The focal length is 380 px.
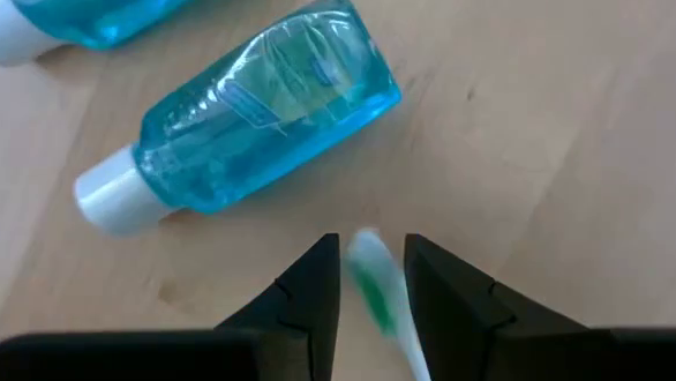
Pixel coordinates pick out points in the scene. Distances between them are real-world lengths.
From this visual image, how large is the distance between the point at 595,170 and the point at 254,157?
0.099 m

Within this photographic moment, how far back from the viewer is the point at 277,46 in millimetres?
91

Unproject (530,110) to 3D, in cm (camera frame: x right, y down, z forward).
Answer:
(5.7, -2.4, 10.9)

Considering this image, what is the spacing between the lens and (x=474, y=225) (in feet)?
0.372

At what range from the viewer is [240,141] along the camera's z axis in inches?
3.70

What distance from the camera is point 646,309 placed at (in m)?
0.112

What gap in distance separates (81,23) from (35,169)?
2.04 inches

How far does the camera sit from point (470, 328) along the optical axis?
0.217ft

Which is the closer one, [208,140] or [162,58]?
[208,140]

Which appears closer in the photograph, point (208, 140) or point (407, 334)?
point (208, 140)

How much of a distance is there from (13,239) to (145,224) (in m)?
0.055

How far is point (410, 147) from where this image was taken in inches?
4.44

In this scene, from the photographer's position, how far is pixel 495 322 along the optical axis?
0.060 metres

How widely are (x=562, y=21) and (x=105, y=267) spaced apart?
161 millimetres

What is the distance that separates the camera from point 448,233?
4.50 inches

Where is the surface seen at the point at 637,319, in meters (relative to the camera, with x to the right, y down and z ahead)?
(0.091, 0.039, 0.113)

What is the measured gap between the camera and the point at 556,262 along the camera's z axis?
0.370ft

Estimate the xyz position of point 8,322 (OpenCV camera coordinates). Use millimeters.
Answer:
(-112, 45, 128)

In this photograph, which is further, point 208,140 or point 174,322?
point 174,322

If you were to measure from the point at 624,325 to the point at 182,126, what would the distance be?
14.0 centimetres

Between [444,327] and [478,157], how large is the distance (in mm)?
55
